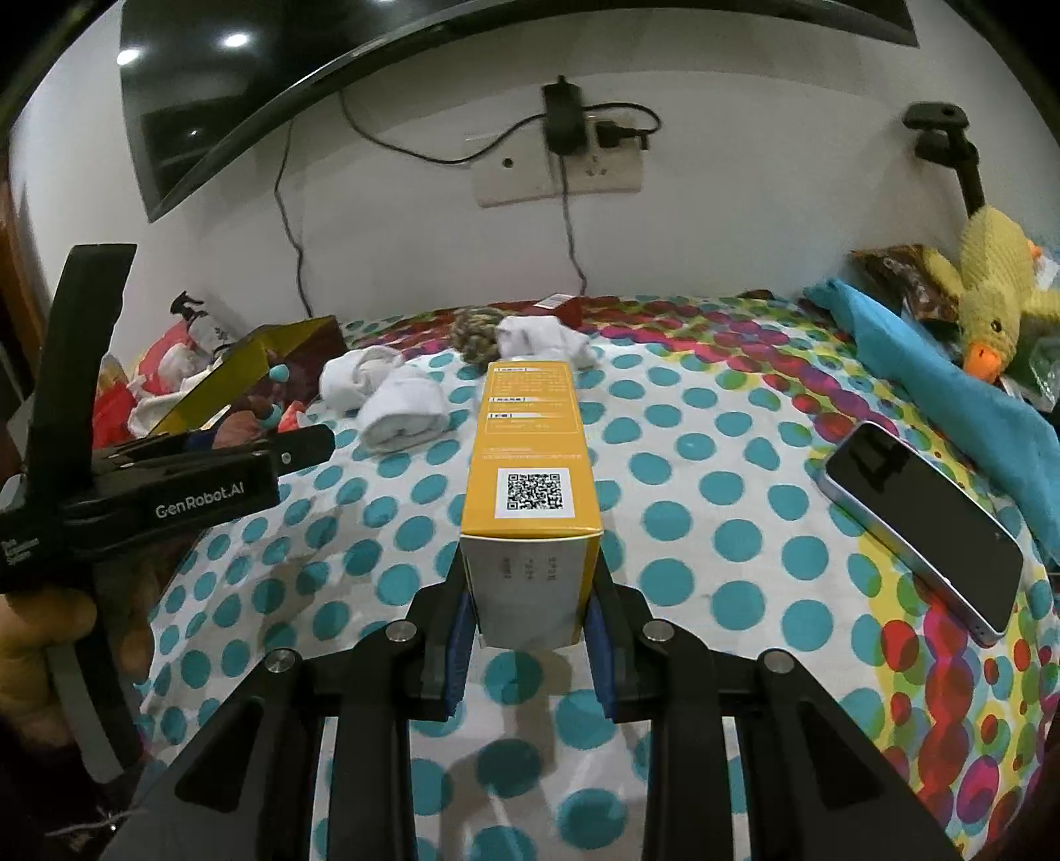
Input: What's the range from the camera to the yellow medicine box at [531, 527]?
a) 5 cm
b) 3 cm
c) 8 cm
d) 14 cm
Output: c
Input: What's the grasp width for the yellow medicine box at [531, 527]?
a) 4 cm
b) 3 cm
Output: b
